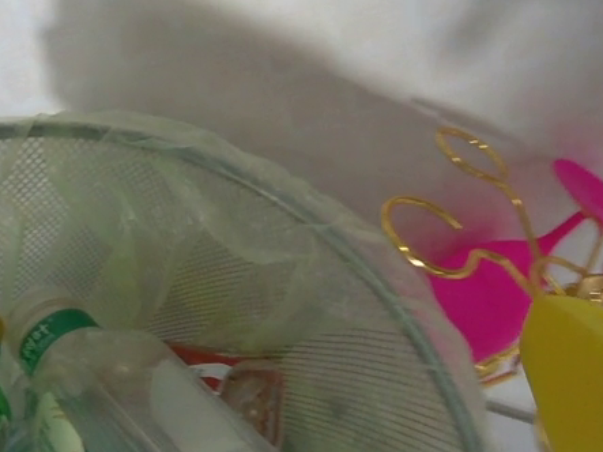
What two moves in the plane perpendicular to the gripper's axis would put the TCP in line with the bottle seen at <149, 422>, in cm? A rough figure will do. The gripper should go 4 centimetres to the left and 12 centimetres down.
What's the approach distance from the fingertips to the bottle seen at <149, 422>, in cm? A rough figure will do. Approx. 6 centimetres.
